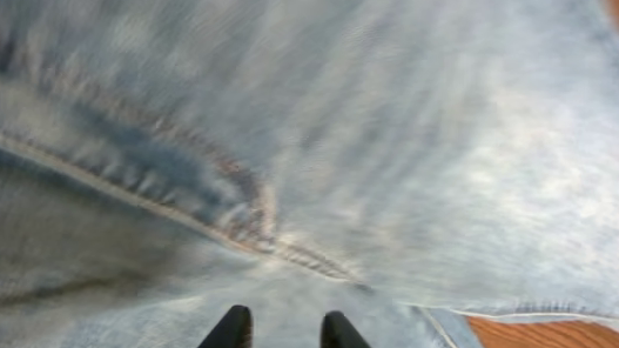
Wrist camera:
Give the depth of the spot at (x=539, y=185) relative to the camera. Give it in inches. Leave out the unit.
11.1
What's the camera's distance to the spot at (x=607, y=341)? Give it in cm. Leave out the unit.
42.8
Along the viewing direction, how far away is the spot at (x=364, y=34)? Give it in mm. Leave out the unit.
181
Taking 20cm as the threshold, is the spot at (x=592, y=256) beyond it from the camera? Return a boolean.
true
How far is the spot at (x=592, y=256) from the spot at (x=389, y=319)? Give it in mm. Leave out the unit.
234
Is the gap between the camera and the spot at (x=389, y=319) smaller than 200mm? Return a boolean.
false
